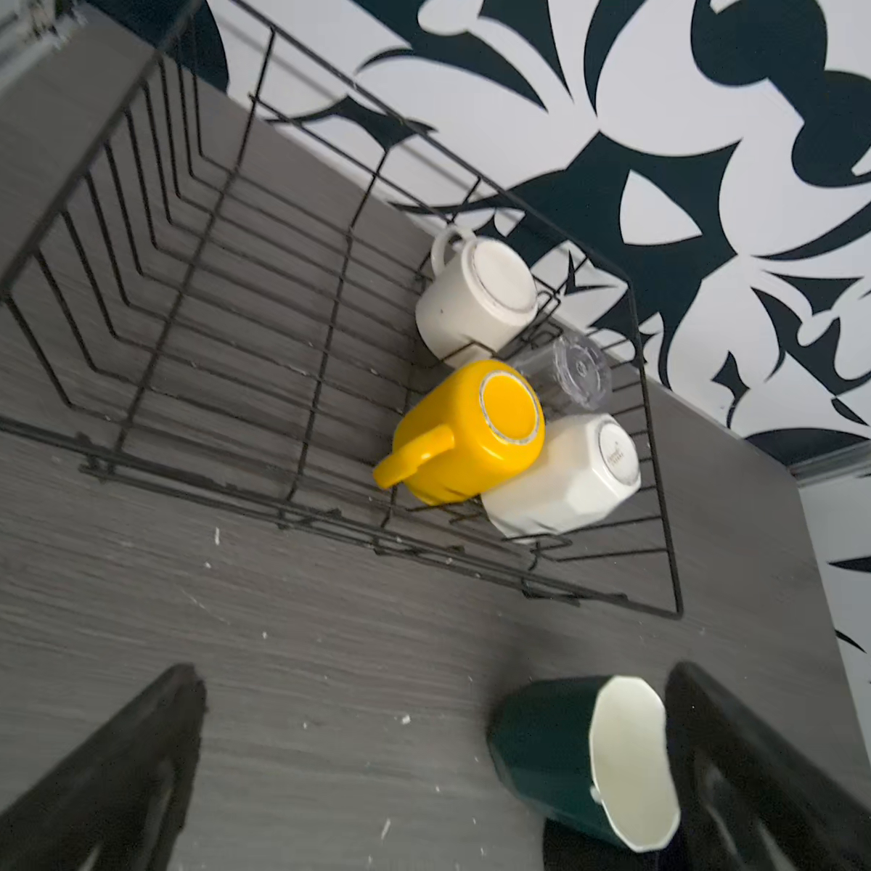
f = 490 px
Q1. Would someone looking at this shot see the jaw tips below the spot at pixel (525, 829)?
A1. No.

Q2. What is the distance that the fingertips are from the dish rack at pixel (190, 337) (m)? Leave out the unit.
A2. 0.326

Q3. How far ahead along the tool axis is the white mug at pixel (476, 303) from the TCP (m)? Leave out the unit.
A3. 0.323

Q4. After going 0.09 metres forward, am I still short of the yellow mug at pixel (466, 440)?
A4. Yes.

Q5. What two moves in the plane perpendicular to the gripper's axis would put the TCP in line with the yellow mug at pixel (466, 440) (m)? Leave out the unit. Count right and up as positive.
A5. 0.027, -0.061

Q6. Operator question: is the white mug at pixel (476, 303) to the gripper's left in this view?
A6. No.

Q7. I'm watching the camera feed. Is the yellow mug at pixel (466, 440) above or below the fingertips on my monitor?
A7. Above.

